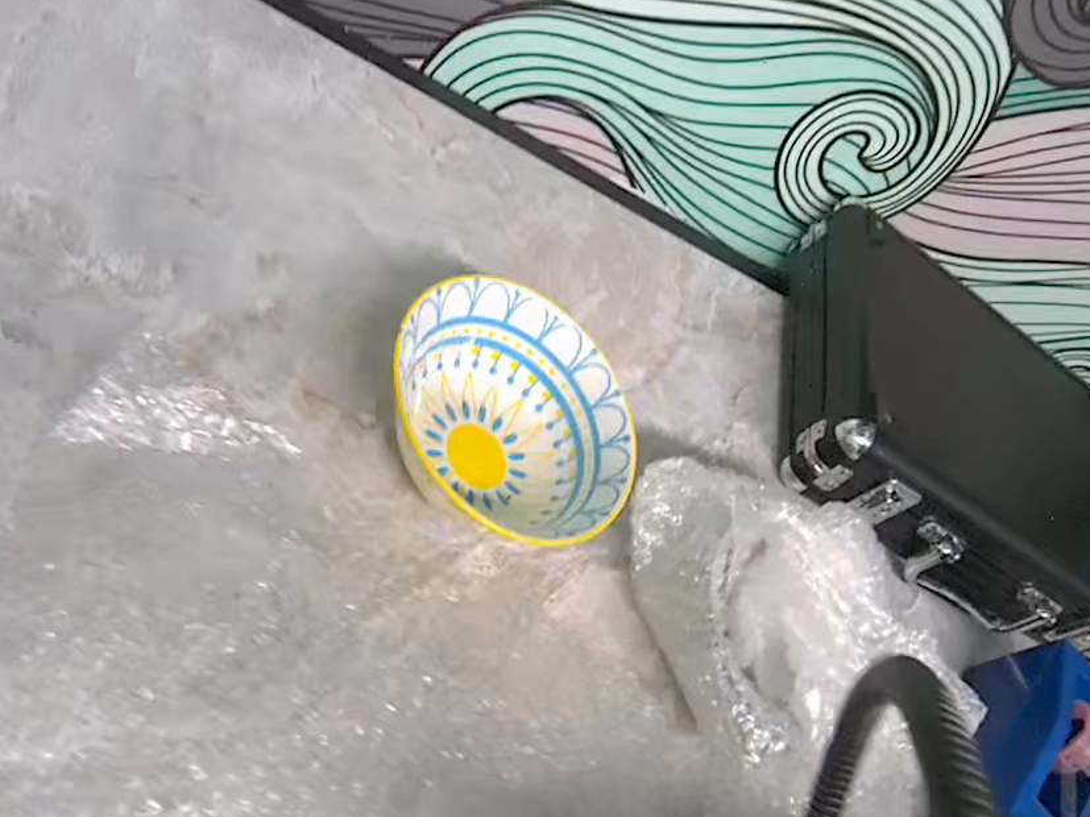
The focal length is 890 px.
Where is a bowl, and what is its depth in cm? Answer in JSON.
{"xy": [516, 423], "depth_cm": 43.8}
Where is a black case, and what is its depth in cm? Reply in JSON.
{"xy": [946, 428], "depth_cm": 54.3}
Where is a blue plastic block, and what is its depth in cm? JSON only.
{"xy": [1033, 681], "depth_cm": 52.3}
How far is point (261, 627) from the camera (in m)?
0.34
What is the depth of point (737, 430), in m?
0.54
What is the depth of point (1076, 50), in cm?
51.9
